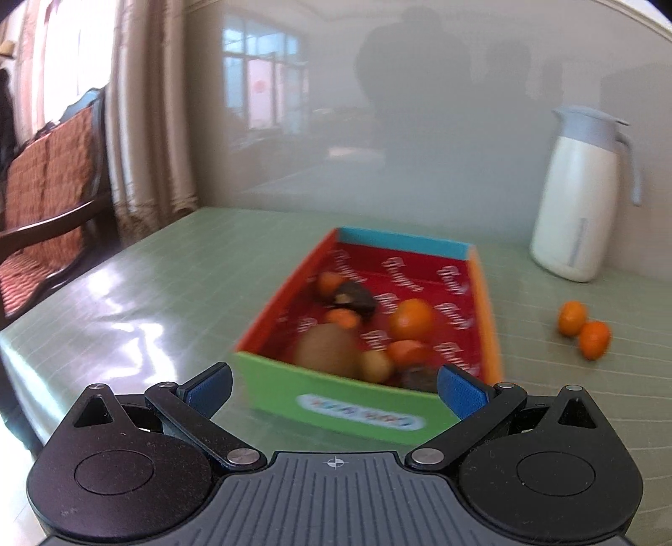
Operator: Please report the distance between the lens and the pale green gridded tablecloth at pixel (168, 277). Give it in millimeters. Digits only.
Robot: 369
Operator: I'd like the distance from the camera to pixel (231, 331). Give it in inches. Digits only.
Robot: 11.2
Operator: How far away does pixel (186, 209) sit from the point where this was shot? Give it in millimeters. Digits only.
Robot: 649
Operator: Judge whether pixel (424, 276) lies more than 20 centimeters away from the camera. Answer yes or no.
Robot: yes
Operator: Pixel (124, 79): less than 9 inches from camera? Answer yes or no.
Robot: no
